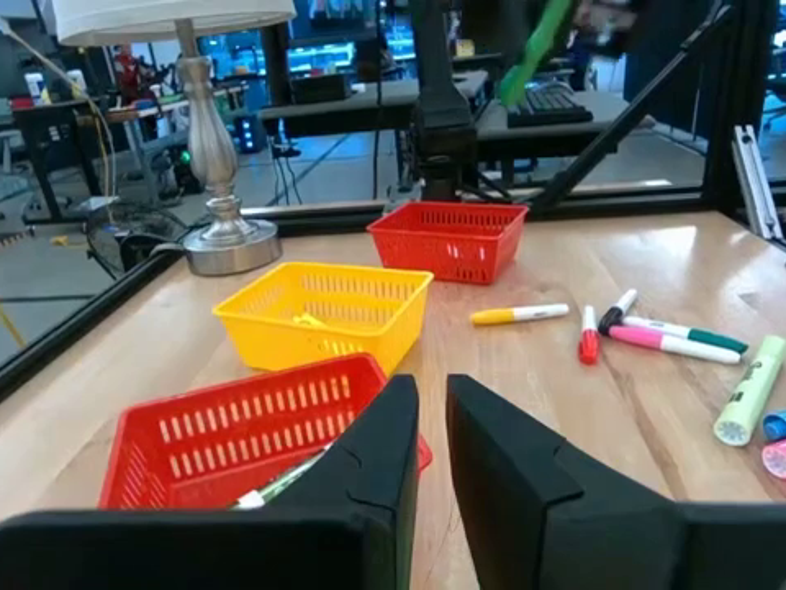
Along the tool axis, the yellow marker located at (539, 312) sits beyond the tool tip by 34.9 centimetres.
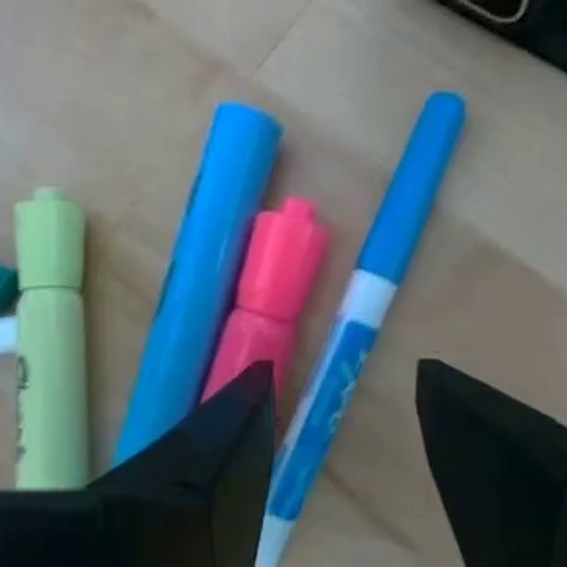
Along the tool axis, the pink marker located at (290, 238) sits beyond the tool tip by 2.1 centimetres.
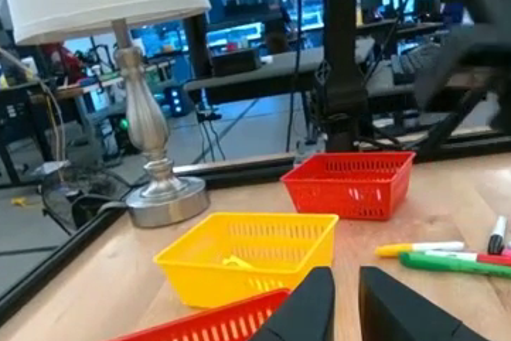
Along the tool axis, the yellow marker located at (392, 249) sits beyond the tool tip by 34.0 centimetres.
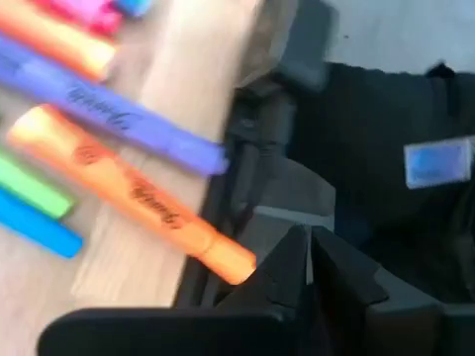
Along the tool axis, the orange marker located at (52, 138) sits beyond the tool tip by 3.8 centimetres.
